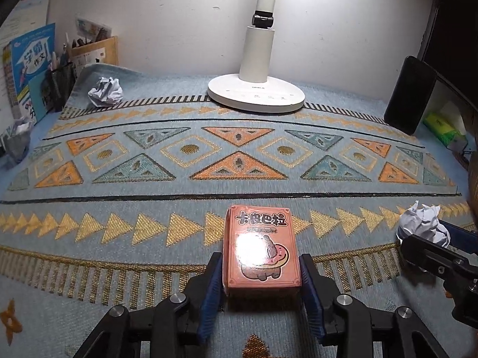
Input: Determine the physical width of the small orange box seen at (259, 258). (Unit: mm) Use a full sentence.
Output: For the small orange box seen at (259, 258), the width is 40 mm.
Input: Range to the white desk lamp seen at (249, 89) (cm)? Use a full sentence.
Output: The estimated depth of the white desk lamp seen at (249, 89) from the camera is 28.2 cm.
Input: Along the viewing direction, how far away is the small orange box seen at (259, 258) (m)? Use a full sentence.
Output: The distance from the camera to the small orange box seen at (259, 258) is 0.110 m.
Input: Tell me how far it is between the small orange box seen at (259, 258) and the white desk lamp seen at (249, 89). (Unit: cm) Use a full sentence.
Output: A string stretched from the small orange box seen at (259, 258) to the white desk lamp seen at (249, 89) would measure 26.5 cm.
